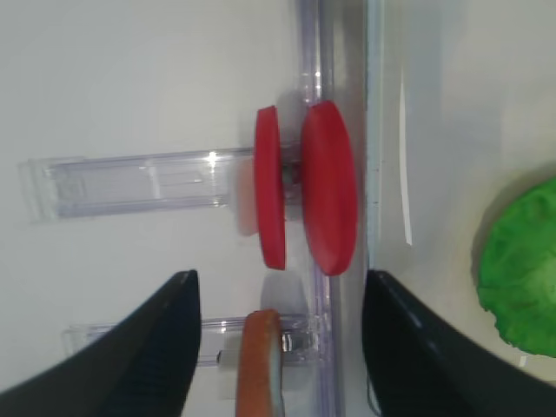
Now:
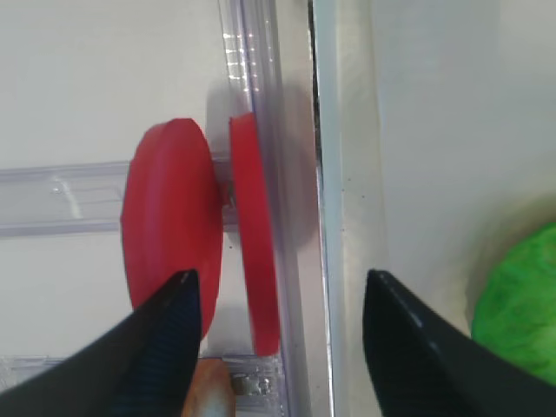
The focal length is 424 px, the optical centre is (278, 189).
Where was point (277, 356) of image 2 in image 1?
[320, 314]
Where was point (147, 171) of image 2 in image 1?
[268, 134]
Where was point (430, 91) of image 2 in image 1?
[442, 92]
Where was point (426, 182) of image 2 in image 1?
[440, 161]
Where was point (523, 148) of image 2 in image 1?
[510, 134]
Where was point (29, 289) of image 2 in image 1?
[113, 261]
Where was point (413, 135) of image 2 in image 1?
[429, 126]
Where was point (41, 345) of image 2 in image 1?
[117, 312]
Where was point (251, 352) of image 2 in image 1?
[297, 311]
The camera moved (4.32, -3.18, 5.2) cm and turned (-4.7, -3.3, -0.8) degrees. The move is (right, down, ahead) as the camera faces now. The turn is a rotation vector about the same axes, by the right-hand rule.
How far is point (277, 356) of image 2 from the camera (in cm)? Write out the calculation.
Same point in image 1: (320, 314)
Lens distortion: small
Corrected for the turn = (320, 314) rotated by (4.7, 3.3, 0.8) degrees = (342, 278)
Parallax in y = 278 − 356 = -78 px
Pixels from centre = 278 − 189 = 89 px
Depth = (focal length × move down − pixels from centre × move ahead) ÷ parallax = (424 × (-3.18) − 89 × 5.2) ÷ (-78) = (-1348.32 − 462.8) ÷ (-78) = -1811.12 ÷ (-78) = 23.2 cm
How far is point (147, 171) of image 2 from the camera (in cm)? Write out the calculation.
Same point in image 1: (268, 134)
Lens distortion: small
Corrected for the turn = (268, 134) rotated by (4.7, 3.3, 0.8) degrees = (293, 98)
Parallax in x = 293 − 147 = 146 px
Pixels from centre = 293 − 278 = 15 px
Depth = (focal length × move right − pixels from centre × move ahead) ÷ parallax = (424 × 4.32 − 15 × 5.2) ÷ 146 = (1831.68 − 78) ÷ 146 = 1753.68 ÷ 146 = 12.0 cm
